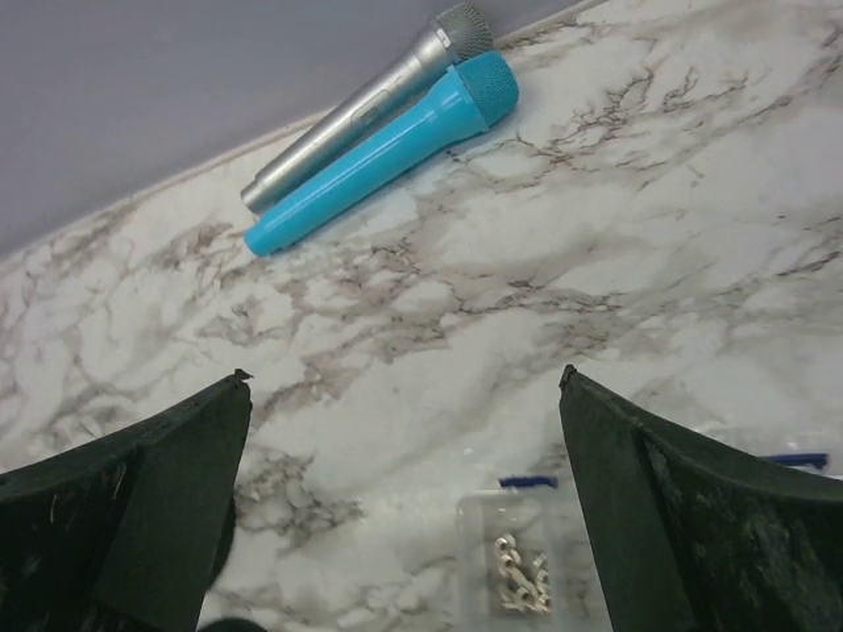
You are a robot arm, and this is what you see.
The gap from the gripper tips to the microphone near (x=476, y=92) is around 0.26 m.
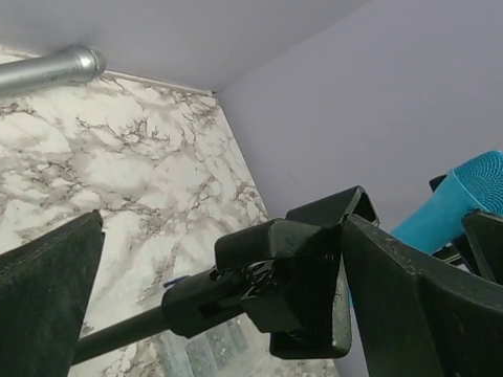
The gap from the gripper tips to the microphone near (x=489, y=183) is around 0.23 m.
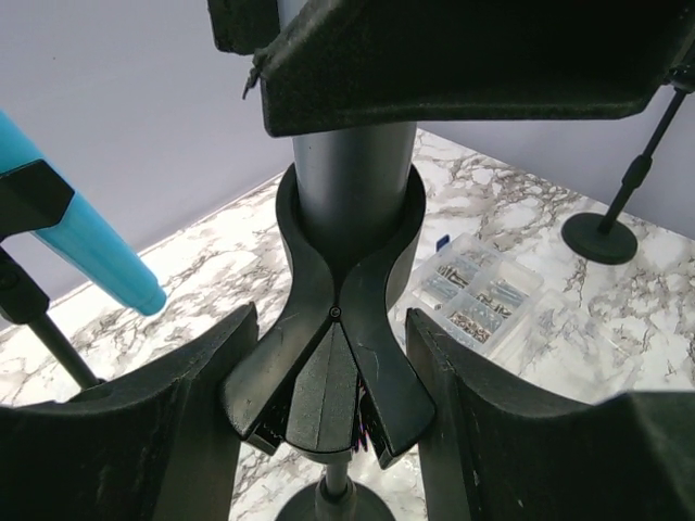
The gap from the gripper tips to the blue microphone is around 0.18 m.
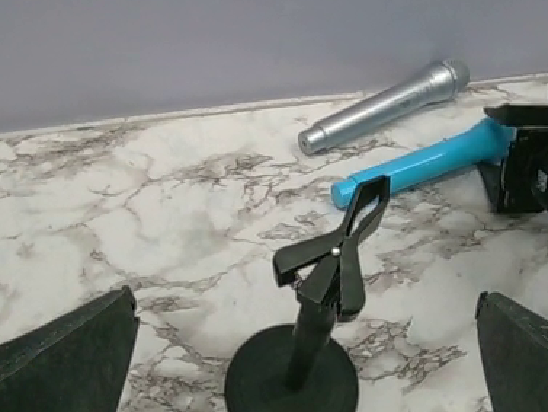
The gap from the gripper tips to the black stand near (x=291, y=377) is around 0.31 m.
